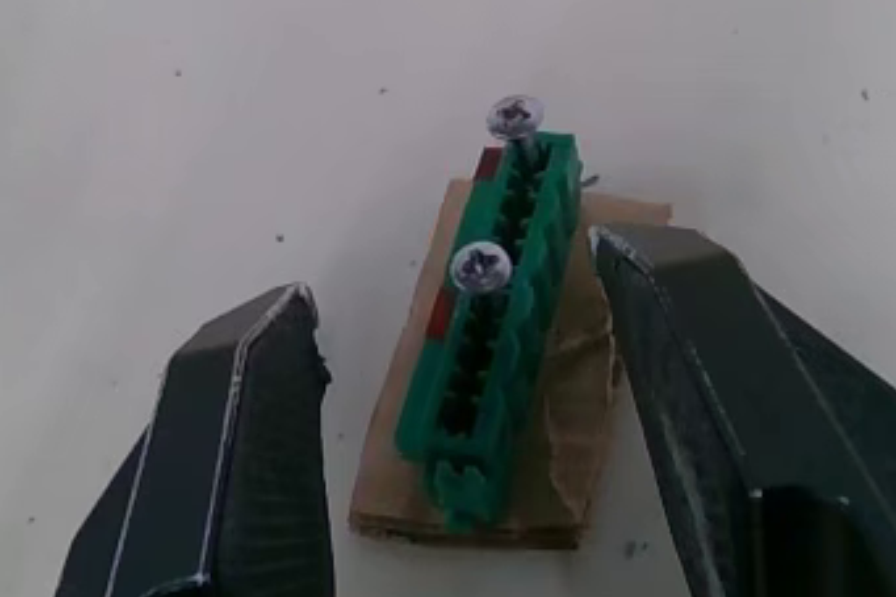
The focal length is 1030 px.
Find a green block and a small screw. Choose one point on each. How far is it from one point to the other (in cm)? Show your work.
Green block: pixel (469, 403), depth ≈ 9.2 cm
Small screw: pixel (479, 269), depth ≈ 10.0 cm
Offset across the image ≈ 1.2 cm
Depth offset = 10.0 - 9.2 = 0.8 cm
Straight-line distance = √(offset across the image² + depth offset²) = √(1.2² + 0.8²) = 1.4 cm
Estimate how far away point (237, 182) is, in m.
0.14
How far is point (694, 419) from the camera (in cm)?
7.1
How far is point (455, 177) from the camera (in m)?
0.13
